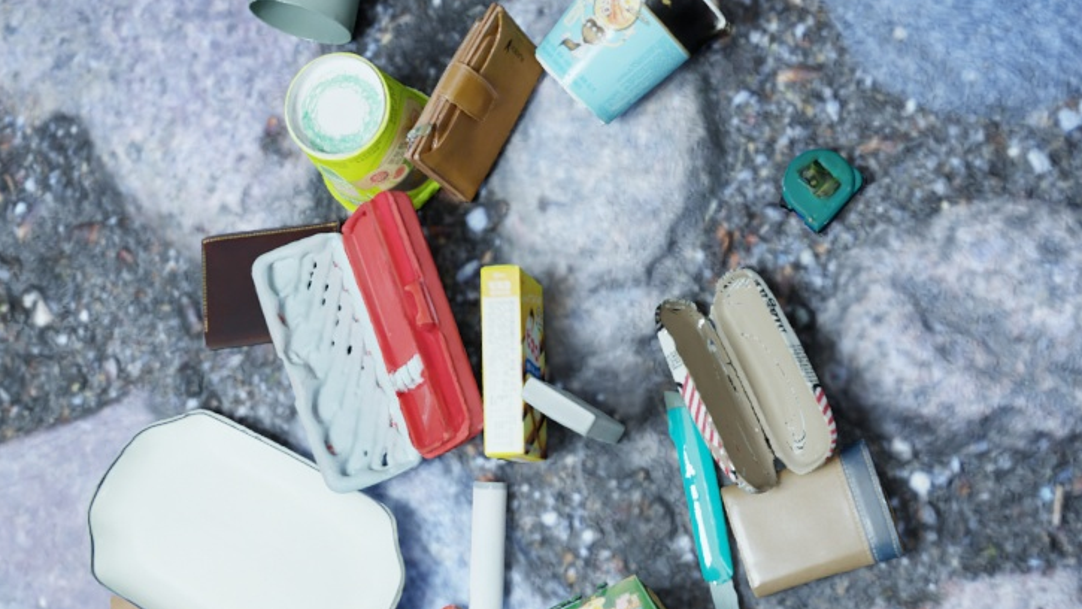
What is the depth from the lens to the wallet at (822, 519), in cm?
100.4
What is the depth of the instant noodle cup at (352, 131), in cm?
104.5
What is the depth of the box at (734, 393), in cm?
99.2
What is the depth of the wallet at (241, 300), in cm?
110.4
